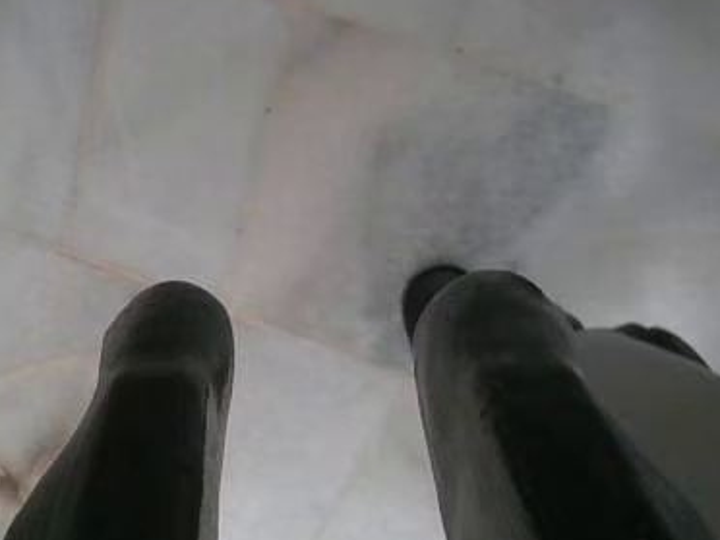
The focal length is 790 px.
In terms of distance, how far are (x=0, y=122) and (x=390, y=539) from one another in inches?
17.83

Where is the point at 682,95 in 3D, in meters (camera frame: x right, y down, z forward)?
(0.228, -0.124, 0.589)

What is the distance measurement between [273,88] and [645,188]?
282 mm

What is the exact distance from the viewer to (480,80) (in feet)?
1.931

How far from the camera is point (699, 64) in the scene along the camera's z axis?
1.926 feet

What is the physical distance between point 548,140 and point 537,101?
2.9cm

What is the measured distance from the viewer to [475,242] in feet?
1.963

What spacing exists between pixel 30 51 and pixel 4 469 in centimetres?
34.3

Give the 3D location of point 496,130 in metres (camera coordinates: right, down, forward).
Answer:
(0.098, -0.102, 0.591)

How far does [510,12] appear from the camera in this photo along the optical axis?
584 mm

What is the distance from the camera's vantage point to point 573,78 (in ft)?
1.930

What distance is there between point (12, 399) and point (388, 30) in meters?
0.419

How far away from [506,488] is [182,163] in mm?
559

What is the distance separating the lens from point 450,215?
59.7 cm

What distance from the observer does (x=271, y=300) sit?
0.604 meters

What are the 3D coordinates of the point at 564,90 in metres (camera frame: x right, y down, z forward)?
(0.146, -0.130, 0.589)

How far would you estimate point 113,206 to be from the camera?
602 millimetres

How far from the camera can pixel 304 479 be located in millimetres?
615
